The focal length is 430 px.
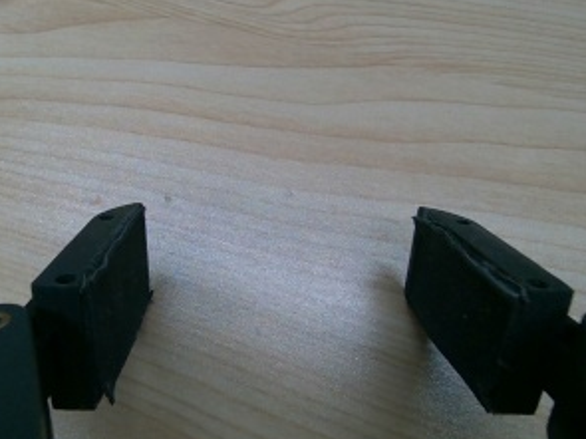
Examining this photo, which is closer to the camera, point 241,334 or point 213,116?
point 241,334

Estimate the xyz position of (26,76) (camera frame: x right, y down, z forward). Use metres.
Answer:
(-0.087, -0.047, 0.132)

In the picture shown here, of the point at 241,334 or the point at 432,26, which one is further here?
the point at 432,26

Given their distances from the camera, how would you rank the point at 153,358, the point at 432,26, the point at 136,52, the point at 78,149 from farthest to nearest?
1. the point at 432,26
2. the point at 136,52
3. the point at 78,149
4. the point at 153,358

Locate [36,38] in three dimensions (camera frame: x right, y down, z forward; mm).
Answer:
(-89, -63, 141)

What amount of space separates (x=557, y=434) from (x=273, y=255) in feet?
0.217

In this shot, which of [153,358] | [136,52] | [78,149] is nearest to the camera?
[153,358]

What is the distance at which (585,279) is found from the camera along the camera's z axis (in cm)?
11.9

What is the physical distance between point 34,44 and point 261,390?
0.136 metres

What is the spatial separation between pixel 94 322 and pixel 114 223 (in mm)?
23

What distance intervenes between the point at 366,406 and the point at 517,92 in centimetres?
11.4

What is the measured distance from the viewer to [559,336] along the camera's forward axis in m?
0.070

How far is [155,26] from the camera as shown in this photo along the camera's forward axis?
0.149m

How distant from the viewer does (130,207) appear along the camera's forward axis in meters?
0.086

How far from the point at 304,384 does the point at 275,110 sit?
81 millimetres

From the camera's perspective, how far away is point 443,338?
0.278 feet

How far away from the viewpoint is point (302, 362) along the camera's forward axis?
10.0cm

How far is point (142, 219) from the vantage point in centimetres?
8.6

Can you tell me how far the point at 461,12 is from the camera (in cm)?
16.8

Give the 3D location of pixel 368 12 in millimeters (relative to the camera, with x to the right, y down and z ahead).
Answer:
(27, -76, 164)

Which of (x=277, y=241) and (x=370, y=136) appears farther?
(x=370, y=136)

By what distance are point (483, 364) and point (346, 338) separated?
0.035m

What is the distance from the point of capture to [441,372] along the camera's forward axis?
0.103 meters
